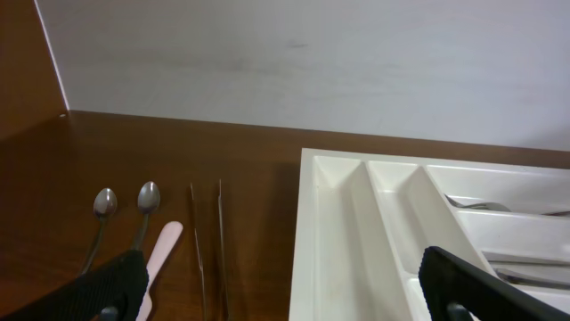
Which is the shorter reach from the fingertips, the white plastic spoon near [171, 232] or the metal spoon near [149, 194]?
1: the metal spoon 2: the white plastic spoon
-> 2: the white plastic spoon
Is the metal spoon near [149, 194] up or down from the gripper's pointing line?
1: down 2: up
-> 1: down
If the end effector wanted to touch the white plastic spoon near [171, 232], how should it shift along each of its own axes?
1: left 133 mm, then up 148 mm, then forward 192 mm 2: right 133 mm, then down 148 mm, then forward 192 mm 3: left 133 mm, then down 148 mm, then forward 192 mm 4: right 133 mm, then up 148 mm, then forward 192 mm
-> 3: left 133 mm, then down 148 mm, then forward 192 mm
